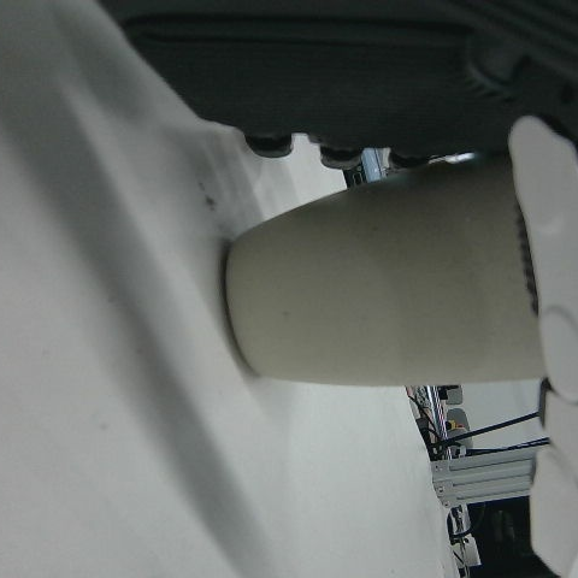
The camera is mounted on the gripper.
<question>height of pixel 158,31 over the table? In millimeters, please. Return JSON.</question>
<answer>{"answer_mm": 40}</answer>
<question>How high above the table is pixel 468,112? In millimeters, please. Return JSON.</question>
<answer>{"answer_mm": 80}</answer>
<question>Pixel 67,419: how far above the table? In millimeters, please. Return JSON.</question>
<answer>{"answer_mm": 0}</answer>
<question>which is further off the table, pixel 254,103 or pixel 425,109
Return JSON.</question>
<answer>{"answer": "pixel 425,109"}</answer>
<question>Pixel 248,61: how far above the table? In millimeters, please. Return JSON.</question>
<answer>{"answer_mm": 50}</answer>
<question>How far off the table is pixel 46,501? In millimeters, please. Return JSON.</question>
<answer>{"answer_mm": 0}</answer>
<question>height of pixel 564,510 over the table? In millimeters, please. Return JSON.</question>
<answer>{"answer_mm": 84}</answer>
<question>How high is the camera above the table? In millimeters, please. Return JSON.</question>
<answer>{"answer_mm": 71}</answer>
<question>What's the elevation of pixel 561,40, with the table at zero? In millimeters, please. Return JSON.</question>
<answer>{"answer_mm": 88}</answer>
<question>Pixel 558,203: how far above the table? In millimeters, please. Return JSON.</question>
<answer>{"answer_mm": 88}</answer>
